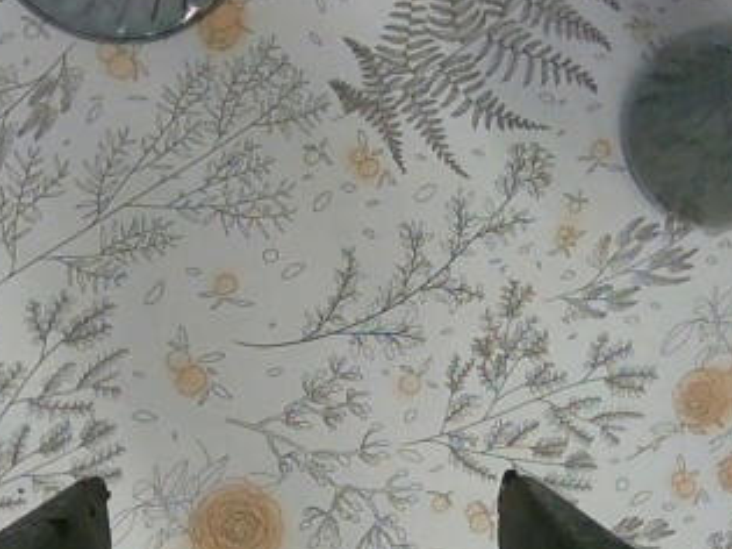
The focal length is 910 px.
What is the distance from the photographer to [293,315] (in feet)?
1.263

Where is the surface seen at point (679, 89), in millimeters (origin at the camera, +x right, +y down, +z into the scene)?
(133, -78, 407)

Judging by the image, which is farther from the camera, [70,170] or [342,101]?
[342,101]

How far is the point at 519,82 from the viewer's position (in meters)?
0.414

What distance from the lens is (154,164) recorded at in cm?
37.6

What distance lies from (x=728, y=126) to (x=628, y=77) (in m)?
0.073

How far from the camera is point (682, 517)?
41.9cm

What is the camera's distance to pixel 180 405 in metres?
0.372

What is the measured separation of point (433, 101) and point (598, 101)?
0.076 m

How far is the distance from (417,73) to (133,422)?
19.0cm

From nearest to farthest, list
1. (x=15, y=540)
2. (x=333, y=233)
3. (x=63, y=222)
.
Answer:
(x=15, y=540), (x=63, y=222), (x=333, y=233)

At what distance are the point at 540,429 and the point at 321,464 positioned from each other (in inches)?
3.93

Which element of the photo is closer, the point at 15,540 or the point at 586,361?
the point at 15,540

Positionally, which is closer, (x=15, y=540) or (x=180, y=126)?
(x=15, y=540)

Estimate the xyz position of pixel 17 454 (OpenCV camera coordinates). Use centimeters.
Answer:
(-14.2, 7.3, 35.6)

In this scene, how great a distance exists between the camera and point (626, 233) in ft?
1.382

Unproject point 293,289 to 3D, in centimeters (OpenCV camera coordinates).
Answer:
(-3.1, 0.7, 38.6)

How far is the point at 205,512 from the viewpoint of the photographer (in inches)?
14.62

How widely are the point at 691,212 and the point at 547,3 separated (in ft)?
0.366

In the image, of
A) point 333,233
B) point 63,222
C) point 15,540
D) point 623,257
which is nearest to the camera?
point 15,540

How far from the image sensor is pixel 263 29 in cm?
39.0

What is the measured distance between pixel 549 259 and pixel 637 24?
113mm

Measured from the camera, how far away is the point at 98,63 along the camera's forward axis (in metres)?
0.374
